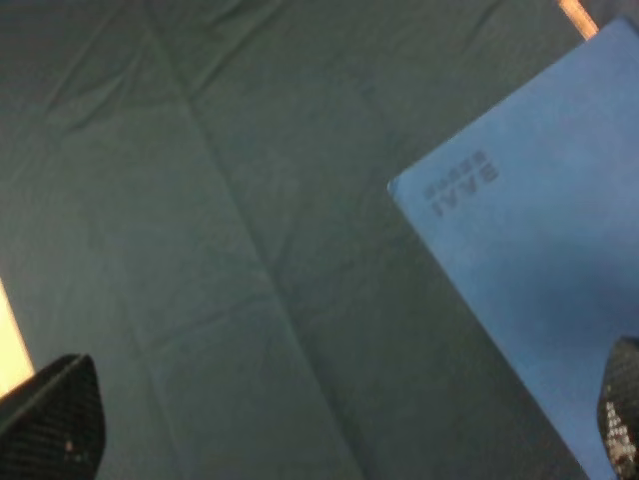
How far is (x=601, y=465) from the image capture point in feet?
1.083

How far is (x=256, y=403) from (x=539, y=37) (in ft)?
0.908

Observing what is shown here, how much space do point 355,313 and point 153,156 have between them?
0.558ft

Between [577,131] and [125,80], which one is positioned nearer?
[577,131]

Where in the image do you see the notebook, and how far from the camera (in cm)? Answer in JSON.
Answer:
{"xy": [539, 260], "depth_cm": 33.4}

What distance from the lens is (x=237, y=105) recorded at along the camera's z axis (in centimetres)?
39.1

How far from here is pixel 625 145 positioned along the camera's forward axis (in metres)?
0.322

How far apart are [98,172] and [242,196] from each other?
10.5cm

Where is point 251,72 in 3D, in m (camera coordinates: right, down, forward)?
(-0.043, -0.104, 0.388)

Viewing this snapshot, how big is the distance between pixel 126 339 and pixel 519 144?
28.0cm

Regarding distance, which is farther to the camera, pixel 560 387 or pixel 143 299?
pixel 143 299

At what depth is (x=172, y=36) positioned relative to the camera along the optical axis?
15.77 inches

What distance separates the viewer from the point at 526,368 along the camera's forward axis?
13.30 inches

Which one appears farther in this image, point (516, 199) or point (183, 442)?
point (183, 442)

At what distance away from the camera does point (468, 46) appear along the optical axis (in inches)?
13.95

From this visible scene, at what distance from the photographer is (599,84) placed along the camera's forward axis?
32.5 cm

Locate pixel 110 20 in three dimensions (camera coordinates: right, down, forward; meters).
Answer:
(-0.139, -0.144, 0.411)

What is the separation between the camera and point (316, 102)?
378 mm
